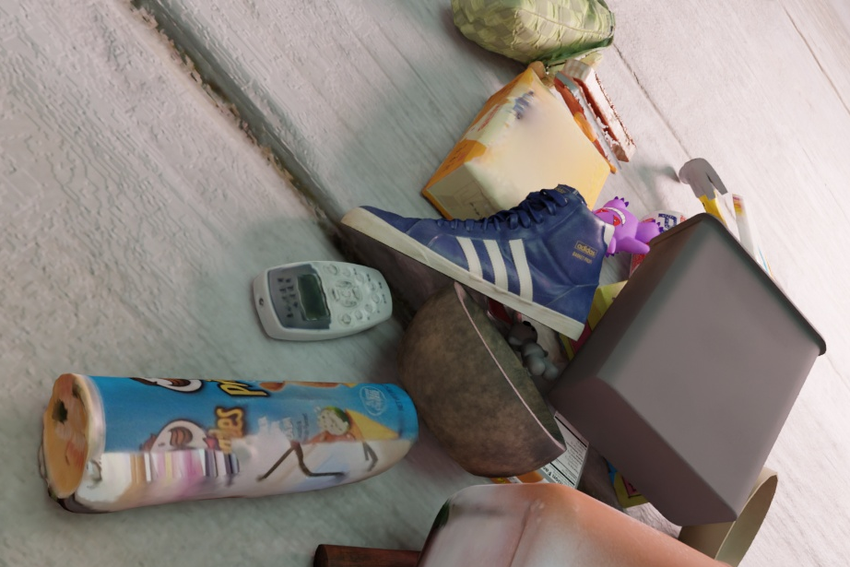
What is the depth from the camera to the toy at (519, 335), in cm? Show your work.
Edges: (493, 300), (551, 381)
True size across the line of sight: about 9.3 cm
Size in pixels = sqrt((551 - 493)^2 + (381 - 300)^2) = 100 px
Focal length: about 850 px
Depth = focal length * true size / size in pixels = 850 * 9.3 / 100 = 79.1 cm
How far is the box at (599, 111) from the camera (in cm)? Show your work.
Edges: (567, 61), (634, 153)
True size across the line of sight: about 12.9 cm
Size in pixels = sqrt((634 - 567)^2 + (153 - 61)^2) = 114 px
Depth = focal length * true size / size in pixels = 850 * 12.9 / 114 = 96.2 cm
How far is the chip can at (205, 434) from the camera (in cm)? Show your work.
Edges: (40, 441), (415, 441)
True size across the line of sight: about 24.3 cm
Size in pixels = 415 - 40 = 375 px
Depth = focal length * true size / size in pixels = 850 * 24.3 / 375 = 55.1 cm
